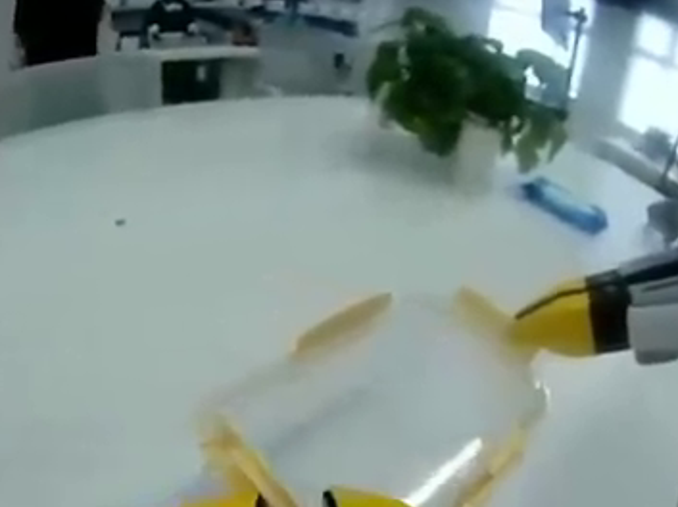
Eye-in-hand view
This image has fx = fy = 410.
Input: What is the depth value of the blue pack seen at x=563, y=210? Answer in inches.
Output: About 26.3 inches.
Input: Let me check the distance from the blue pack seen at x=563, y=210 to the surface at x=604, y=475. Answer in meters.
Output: approx 0.544 meters
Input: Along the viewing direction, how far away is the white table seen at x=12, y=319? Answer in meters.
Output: About 0.262 meters.
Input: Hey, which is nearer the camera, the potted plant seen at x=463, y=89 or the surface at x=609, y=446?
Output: Looks like the surface at x=609, y=446.
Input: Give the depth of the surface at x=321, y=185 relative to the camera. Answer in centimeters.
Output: That's 58.1 centimeters.
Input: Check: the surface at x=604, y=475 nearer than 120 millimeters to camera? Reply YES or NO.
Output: NO.
